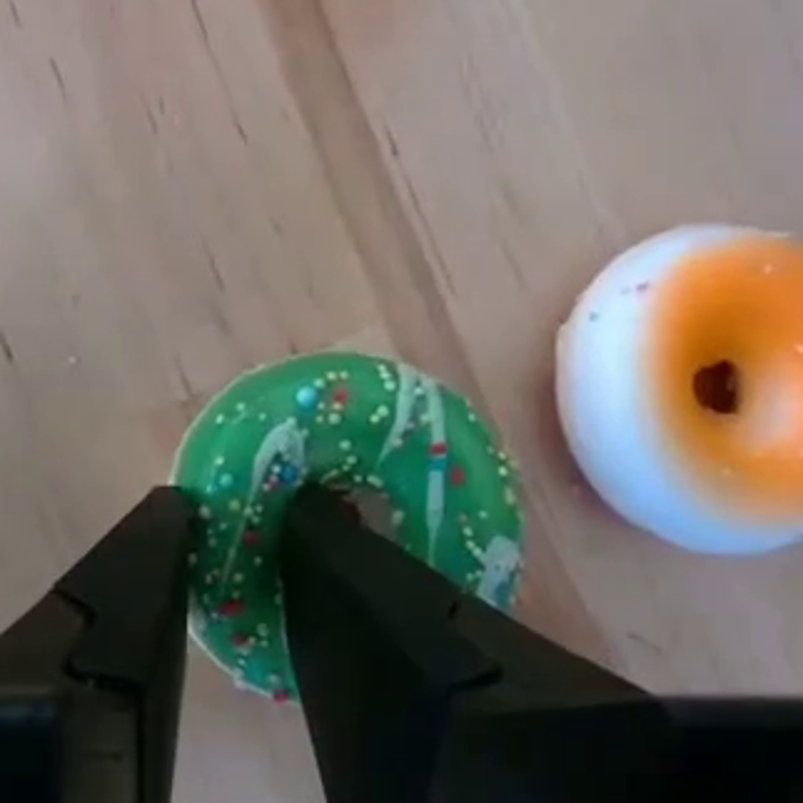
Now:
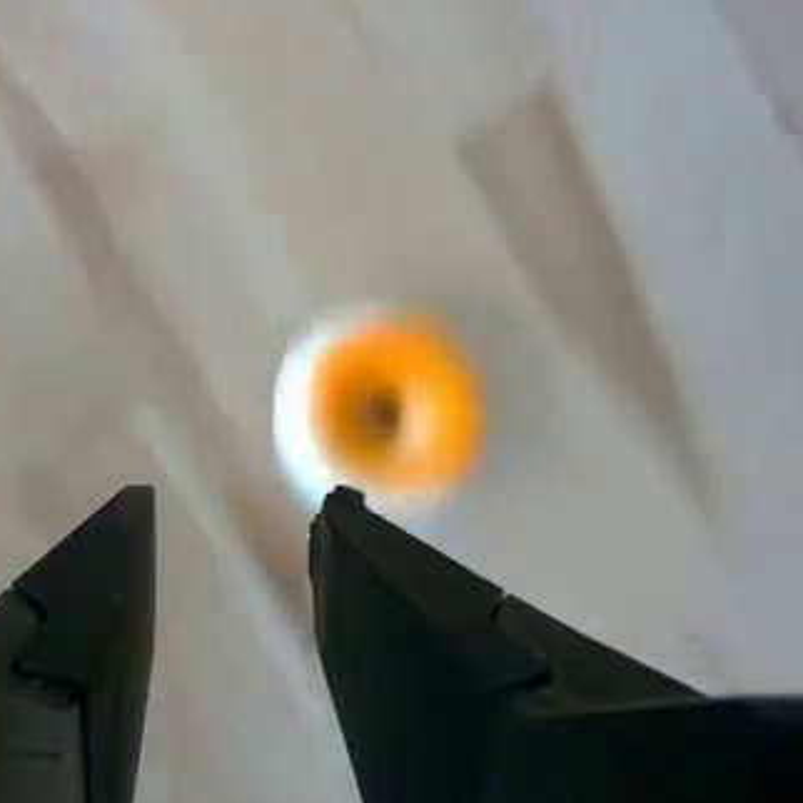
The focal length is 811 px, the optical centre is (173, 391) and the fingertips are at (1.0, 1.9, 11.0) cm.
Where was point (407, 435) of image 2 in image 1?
[766, 419]
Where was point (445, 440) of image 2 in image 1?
out of view
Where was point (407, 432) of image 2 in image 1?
[767, 416]
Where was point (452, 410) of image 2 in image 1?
out of view
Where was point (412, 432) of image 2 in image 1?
[777, 417]
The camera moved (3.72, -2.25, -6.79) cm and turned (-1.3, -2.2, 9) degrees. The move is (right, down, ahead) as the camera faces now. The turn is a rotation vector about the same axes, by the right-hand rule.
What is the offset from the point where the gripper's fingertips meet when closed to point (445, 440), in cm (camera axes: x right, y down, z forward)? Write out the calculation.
Match in image 1: out of view, so can't triangulate
Estimated depth: about 16.7 cm
Right of the camera = (x - centre x) * depth / focal length = (445 - 173) * 16.7 / 811 = 5.6 cm
Down from the camera = (y - centre y) * depth / focal length = (440 - 391) * 16.7 / 811 = 1.0 cm
From the fingertips = (right, down, depth) - fingertips = (5.6, 1.0, 16.7) - (1.0, 1.9, 11.0) = (4.6, -0.9, 5.7) cm
If I closed now, would that point be between the fingertips? no
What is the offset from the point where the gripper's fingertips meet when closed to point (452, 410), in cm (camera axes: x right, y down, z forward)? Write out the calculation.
Match in image 1: out of view, so can't triangulate
Estimated depth: about 16.7 cm
Right of the camera = (x - centre x) * depth / focal length = (452 - 173) * 16.7 / 811 = 5.7 cm
Down from the camera = (y - centre y) * depth / focal length = (410 - 391) * 16.7 / 811 = 0.4 cm
From the fingertips = (right, down, depth) - fingertips = (5.7, 0.4, 16.7) - (1.0, 1.9, 11.0) = (4.7, -1.5, 5.7) cm
If I closed now, would that point be between the fingertips? no
